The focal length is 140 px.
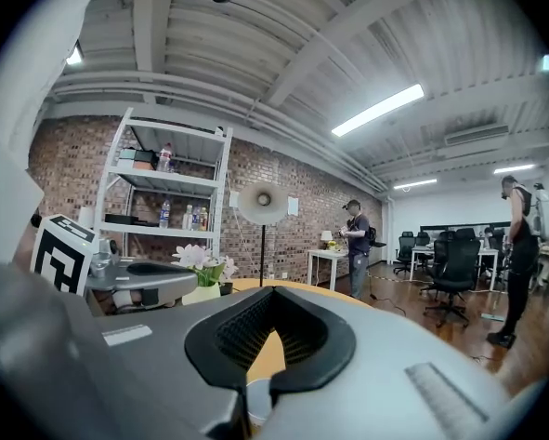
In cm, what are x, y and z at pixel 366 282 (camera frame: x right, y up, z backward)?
(199.6, -135.8, -258.6)

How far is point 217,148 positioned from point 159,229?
91.8 centimetres

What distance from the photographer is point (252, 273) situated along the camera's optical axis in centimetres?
183.6

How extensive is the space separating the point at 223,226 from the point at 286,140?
71.08 inches

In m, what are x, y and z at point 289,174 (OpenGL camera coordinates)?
(0.246, 0.754, -2.244)

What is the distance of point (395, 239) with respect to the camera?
3761 mm

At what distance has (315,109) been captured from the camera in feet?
5.909

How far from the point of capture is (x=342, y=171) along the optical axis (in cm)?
309.8

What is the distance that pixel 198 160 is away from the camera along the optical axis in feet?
4.864

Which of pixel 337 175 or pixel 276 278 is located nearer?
pixel 276 278

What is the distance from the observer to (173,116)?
1.354 meters

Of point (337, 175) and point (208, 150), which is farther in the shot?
point (337, 175)

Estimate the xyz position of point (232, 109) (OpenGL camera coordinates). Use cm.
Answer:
(-57.2, 151.1, -157.9)

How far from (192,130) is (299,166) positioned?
182.0cm

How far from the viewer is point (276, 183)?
210.0 cm

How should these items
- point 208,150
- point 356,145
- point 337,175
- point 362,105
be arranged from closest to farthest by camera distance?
point 208,150
point 362,105
point 356,145
point 337,175

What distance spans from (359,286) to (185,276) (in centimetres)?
227.0

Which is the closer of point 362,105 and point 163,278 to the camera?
point 163,278

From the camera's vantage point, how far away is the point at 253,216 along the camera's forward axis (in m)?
0.430

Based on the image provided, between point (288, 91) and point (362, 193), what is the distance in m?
3.430

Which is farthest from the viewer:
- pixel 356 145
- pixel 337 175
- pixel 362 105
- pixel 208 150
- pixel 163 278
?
pixel 337 175

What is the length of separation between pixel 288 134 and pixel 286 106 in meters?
0.458

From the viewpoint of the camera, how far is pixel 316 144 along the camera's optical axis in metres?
2.115
